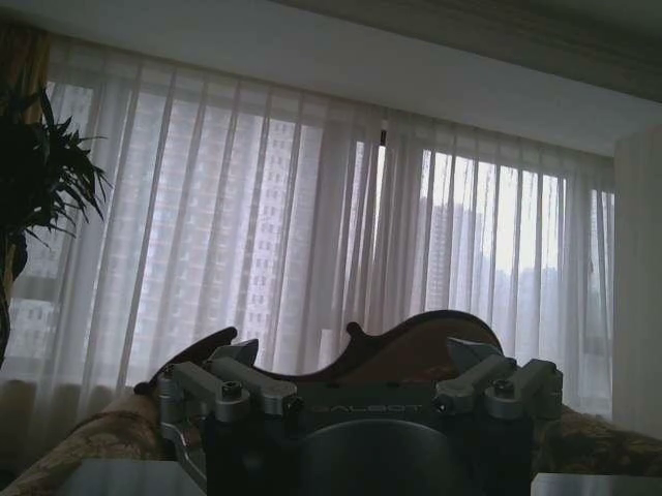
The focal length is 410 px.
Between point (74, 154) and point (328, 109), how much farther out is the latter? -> 3.3 feet
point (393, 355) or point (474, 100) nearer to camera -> point (393, 355)
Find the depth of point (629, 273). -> 7.6 feet
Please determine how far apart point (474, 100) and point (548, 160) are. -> 3.6 feet
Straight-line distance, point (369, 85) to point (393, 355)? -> 4.8 feet
